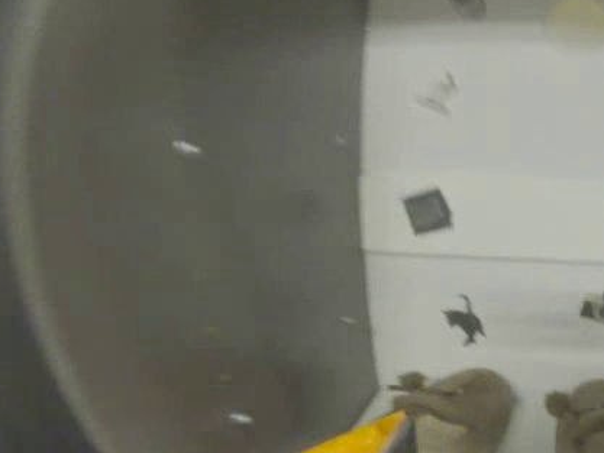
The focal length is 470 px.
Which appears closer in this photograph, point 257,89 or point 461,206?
point 257,89

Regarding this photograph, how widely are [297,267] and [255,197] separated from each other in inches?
2.74

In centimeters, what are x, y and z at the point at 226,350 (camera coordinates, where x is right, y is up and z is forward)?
(-4.7, -7.6, 25.2)

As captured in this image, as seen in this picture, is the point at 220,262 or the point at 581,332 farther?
the point at 581,332

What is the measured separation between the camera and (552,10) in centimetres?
30.3

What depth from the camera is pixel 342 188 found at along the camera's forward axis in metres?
0.37

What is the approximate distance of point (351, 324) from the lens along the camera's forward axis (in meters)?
0.39

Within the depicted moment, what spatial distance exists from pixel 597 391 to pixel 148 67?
403 mm

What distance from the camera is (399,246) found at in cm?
39.4

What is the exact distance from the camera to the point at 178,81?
0.21m

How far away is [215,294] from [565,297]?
0.27 metres

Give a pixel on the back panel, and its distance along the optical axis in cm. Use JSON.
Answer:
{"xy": [569, 148], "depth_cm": 31.1}

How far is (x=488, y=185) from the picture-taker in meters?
0.35

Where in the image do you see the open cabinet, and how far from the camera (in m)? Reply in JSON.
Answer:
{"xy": [191, 148], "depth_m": 0.229}

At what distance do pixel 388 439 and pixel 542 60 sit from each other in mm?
334

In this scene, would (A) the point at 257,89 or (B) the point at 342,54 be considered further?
(B) the point at 342,54

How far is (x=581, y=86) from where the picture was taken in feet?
0.98

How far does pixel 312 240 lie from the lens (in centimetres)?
33.6

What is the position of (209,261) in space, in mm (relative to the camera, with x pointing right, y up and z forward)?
(-51, -20, 245)
